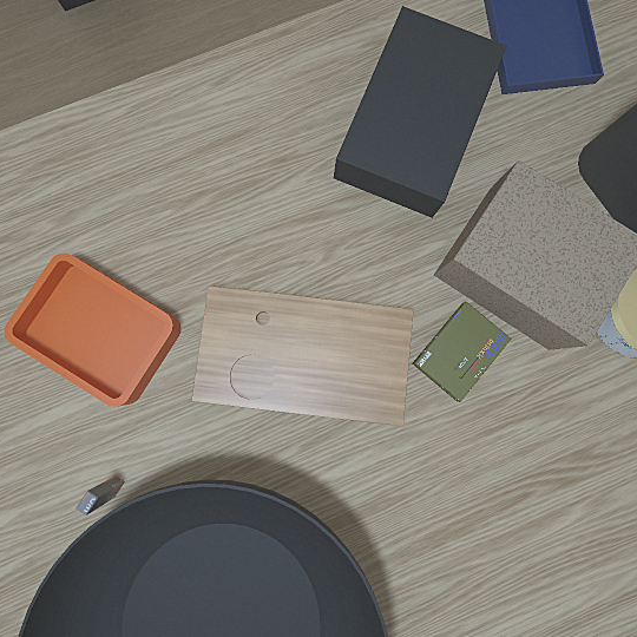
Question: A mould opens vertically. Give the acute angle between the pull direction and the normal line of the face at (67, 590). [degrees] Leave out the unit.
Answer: 61

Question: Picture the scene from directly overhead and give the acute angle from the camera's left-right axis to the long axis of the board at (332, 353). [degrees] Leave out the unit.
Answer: 6

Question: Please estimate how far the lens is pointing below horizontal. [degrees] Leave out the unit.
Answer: 83

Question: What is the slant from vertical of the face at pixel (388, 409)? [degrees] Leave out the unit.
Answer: 90

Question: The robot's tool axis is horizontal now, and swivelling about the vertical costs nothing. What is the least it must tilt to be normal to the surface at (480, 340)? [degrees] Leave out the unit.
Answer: 90

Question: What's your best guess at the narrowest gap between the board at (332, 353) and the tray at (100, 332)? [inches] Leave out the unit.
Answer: 0.8

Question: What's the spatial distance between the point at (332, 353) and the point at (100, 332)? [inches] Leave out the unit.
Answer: 8.1

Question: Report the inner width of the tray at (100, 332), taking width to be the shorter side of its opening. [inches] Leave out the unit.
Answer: 3.0

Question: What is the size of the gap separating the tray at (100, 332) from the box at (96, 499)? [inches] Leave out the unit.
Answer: 2.4

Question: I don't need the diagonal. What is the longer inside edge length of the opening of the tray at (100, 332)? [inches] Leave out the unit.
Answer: 4.3

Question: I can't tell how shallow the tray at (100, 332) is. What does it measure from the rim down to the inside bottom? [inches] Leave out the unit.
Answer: 0.8

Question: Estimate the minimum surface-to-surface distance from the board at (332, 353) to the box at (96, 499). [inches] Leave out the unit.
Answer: 3.5

